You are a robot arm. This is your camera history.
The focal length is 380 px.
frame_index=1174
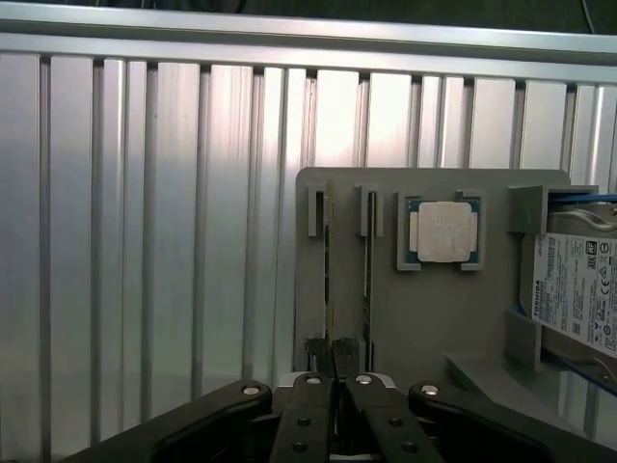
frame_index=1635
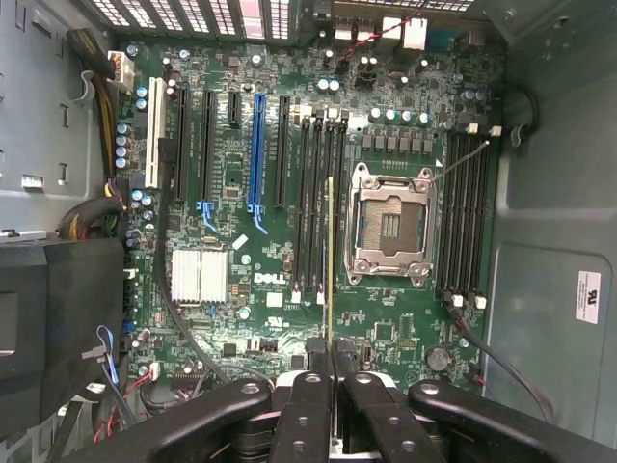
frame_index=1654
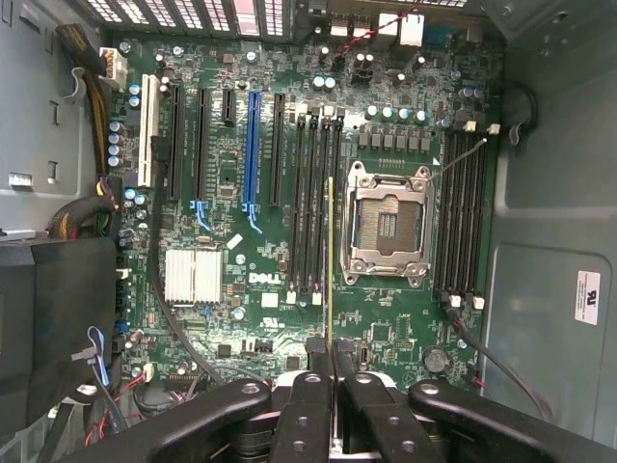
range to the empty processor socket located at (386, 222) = 32.0 centimetres.
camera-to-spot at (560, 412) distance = 23.9 centimetres.
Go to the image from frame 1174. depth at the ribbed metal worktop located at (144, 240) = 29.0 centimetres.
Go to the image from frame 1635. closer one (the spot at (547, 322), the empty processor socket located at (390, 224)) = The spot at (547, 322).
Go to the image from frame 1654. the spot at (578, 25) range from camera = 23.4 centimetres.
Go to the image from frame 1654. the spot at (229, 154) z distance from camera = 31.2 centimetres.
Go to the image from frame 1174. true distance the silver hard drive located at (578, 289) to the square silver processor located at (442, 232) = 8.8 centimetres.
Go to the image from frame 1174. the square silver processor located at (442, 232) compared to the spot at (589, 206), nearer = The spot at (589, 206).
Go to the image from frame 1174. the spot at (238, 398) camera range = 9.6 centimetres.
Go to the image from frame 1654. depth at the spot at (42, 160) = 23.7 centimetres.
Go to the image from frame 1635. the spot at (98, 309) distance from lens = 25.5 centimetres.
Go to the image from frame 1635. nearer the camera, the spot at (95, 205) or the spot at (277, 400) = The spot at (277, 400).
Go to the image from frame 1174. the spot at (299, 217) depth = 28.2 centimetres.
